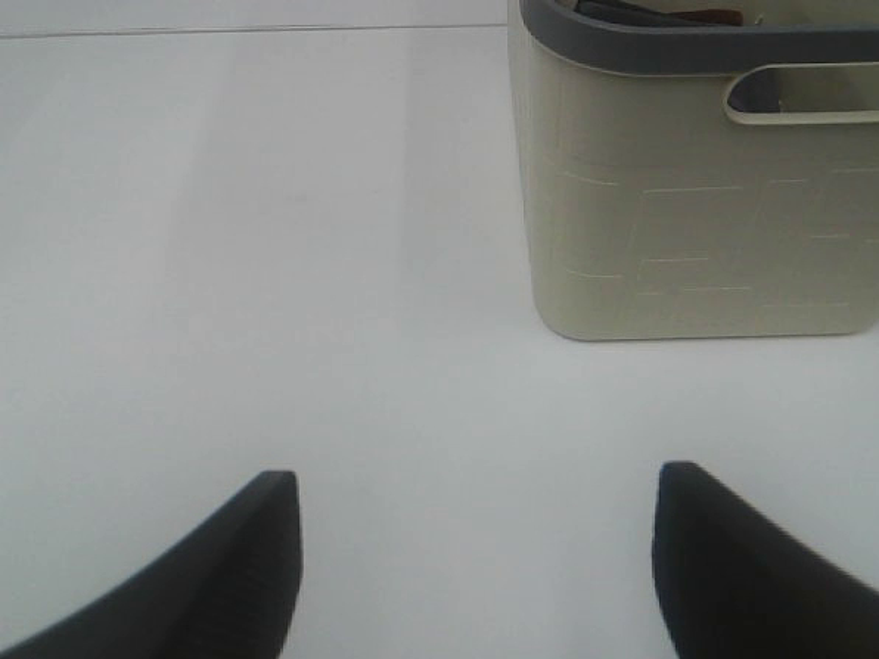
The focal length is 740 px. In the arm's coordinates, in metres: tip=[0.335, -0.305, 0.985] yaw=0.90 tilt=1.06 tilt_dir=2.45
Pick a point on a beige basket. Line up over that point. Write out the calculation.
Beige basket: pixel (723, 192)
Going straight down, the gripper lands: below the picture
Offset right in the picture ≈ 0.129 m
Offset up in the picture ≈ 0.221 m
Picture right, in the arm's axes = (cos(yaw), sin(yaw)) = (cos(0.90), sin(0.90)) = (0.622, 0.783)
Picture up, in the arm's axes = (-sin(yaw), cos(yaw)) = (-0.783, 0.622)
Move = offset right × picture right + offset up × picture up = 0.129 × (0.622, 0.783) + 0.221 × (-0.783, 0.622) = (-0.093, 0.238) m
Target = tip + move = (0.335, -0.305) + (-0.093, 0.238) = (0.242, -0.067) m
Distance to move = √((-0.093)² + 0.238²) = 0.256 m
Lined up before moving (within 0.02 m)? 0.256 ≥ 0.02, so no
